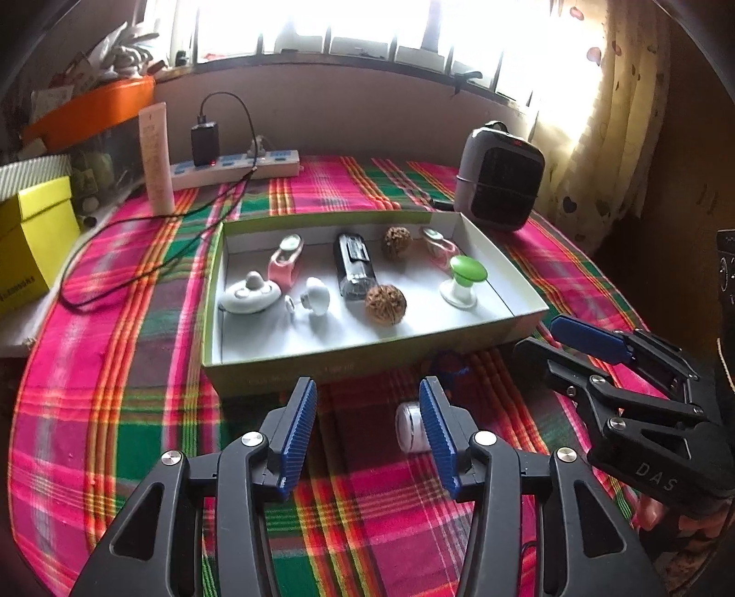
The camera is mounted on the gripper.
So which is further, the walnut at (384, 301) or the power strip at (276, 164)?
The power strip, it's more distant.
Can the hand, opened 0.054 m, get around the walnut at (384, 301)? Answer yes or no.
Yes.
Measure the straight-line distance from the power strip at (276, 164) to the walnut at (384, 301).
About 310 mm apart.
